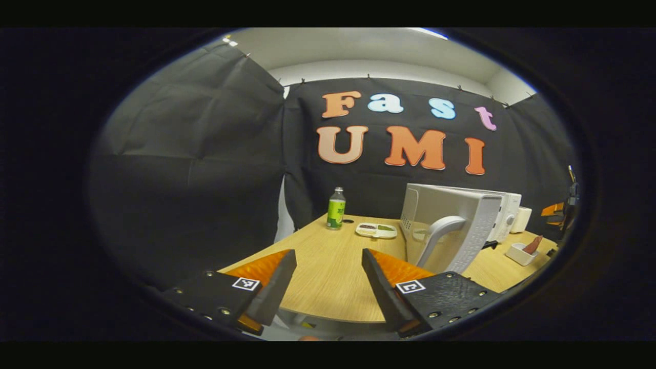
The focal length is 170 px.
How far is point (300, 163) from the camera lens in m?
1.124

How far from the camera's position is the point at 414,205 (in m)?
0.497

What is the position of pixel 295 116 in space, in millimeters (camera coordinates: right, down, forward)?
(-241, -596, 1090)

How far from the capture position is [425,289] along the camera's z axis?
6.1 cm

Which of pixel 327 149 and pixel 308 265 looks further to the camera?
pixel 327 149

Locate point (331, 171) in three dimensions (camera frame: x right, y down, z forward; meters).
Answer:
(0.024, -0.113, 1.034)

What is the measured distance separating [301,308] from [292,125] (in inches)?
45.71

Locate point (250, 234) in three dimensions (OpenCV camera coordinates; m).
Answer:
(-0.449, 0.316, 0.841)

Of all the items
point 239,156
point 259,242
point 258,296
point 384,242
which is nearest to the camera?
point 258,296

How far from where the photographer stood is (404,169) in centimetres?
88.4

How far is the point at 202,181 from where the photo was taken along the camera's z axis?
52.5 centimetres

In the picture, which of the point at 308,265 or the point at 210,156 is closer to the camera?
the point at 308,265

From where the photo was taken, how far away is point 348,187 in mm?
1008

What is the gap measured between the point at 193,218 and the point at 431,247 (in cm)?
76.3

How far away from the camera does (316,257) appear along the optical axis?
0.399m

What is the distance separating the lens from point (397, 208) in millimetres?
926

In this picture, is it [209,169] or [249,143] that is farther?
[249,143]

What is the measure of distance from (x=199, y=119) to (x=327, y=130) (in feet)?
2.526

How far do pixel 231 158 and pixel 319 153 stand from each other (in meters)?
0.557

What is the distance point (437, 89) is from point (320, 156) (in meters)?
1.045

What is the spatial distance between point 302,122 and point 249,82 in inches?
20.55

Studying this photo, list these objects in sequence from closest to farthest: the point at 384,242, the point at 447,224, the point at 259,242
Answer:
the point at 447,224, the point at 384,242, the point at 259,242

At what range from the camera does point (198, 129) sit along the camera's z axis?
48.3 centimetres
